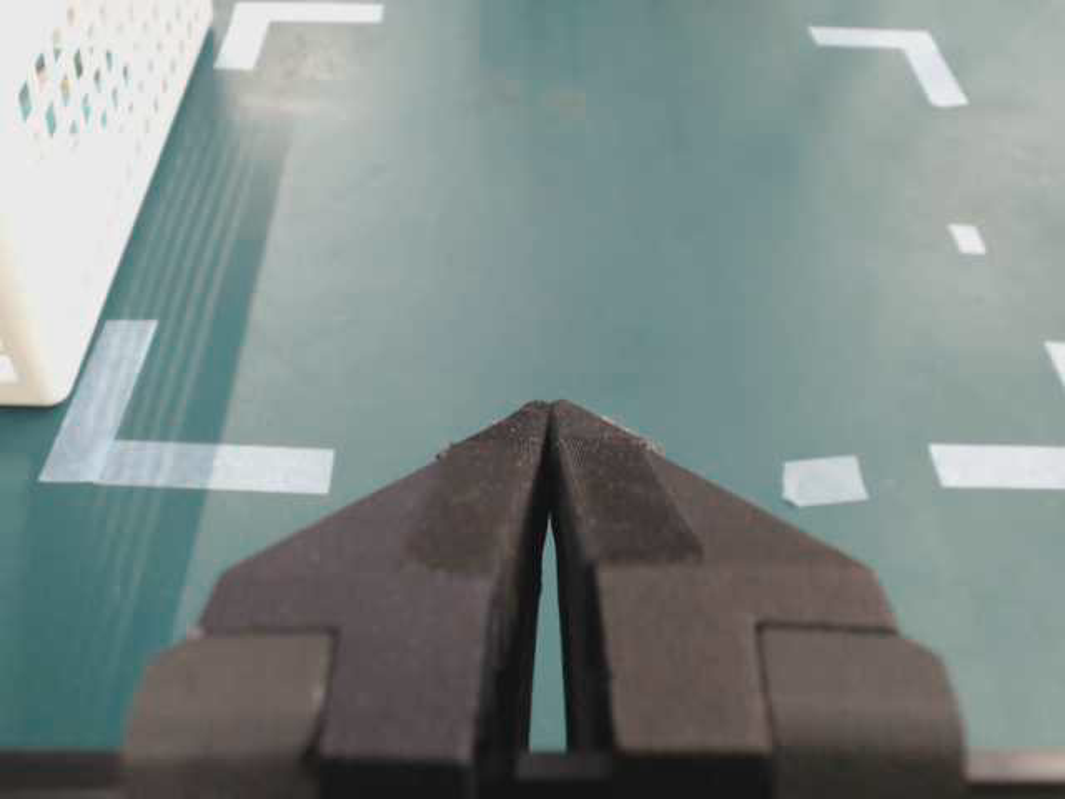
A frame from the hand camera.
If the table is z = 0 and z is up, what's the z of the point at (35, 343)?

It's 0.029 metres up.

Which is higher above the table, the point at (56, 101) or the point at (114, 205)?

It's the point at (56, 101).

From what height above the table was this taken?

The camera is at 0.261 metres.

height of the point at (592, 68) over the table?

It's 0.000 metres up.

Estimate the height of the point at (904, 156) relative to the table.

It's 0.000 metres up.

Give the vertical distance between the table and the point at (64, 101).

It's 0.080 metres up.

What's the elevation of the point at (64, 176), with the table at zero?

It's 0.061 metres up.

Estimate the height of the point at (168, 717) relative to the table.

Its height is 0.204 metres.

